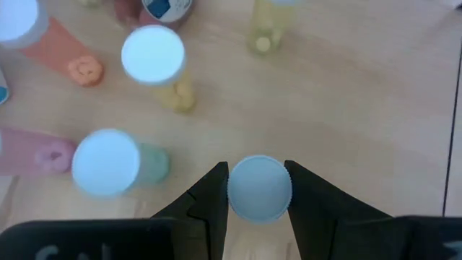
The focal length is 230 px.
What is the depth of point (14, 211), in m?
0.179
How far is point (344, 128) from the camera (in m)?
0.153
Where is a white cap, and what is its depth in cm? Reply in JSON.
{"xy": [153, 49], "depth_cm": 9.1}
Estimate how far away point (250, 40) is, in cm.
15.9
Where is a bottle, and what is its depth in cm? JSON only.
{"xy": [273, 14], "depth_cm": 15.8}
